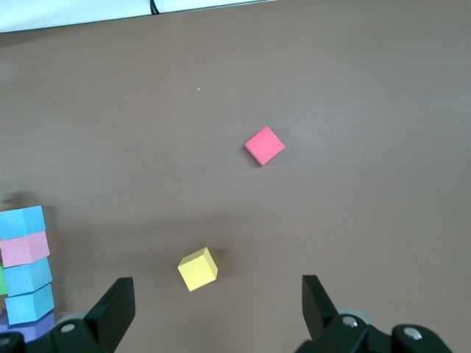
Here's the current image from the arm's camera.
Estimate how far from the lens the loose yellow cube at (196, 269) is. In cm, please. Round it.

60 centimetres.

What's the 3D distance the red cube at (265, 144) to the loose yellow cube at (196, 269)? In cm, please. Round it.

30 centimetres.

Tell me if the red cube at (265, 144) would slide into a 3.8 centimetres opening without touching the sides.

No.

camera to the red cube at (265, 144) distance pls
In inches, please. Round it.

23 inches.

